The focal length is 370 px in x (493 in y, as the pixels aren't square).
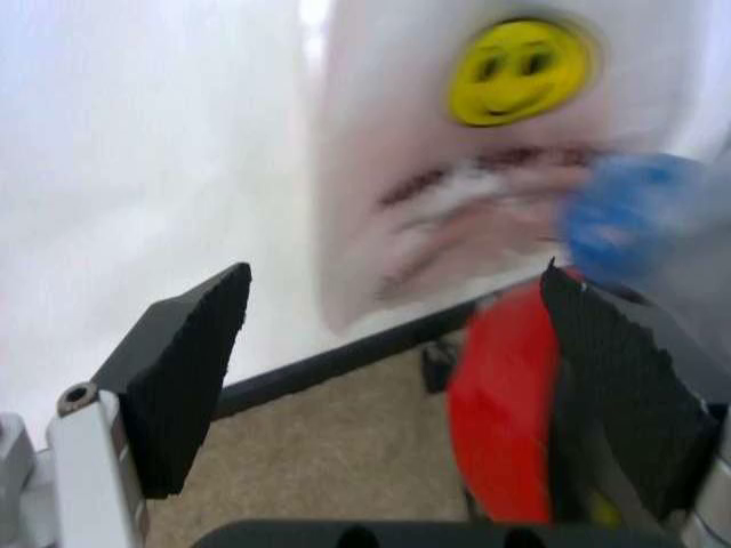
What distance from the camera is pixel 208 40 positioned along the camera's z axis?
216 mm

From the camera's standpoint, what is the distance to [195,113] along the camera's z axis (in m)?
0.239

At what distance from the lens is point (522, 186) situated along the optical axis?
32.1 centimetres

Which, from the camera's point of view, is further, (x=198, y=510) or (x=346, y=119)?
(x=198, y=510)

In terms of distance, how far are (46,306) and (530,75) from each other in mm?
393

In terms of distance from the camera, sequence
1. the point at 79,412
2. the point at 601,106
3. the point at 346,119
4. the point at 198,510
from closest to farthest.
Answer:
the point at 79,412
the point at 346,119
the point at 601,106
the point at 198,510

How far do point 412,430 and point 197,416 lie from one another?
1.468 feet

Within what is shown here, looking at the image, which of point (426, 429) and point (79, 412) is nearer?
point (79, 412)

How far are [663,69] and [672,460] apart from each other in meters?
0.305

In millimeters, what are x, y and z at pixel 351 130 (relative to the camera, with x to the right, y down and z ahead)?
(-9, -66, 226)

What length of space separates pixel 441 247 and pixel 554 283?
0.212m

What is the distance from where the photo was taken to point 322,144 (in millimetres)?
217

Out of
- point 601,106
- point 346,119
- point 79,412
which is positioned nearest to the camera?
point 79,412

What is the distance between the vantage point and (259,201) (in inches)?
11.83

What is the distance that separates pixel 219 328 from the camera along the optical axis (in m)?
0.104

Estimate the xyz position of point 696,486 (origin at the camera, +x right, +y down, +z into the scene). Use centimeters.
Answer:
(6.7, 3.2, 7.5)

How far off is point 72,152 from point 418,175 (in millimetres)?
229

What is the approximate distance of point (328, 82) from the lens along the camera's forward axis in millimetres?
197

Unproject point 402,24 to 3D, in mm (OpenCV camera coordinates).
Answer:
(21, -105, 208)

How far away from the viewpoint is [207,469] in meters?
0.456

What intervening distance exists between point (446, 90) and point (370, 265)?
0.367 feet

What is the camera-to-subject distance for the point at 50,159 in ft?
0.734
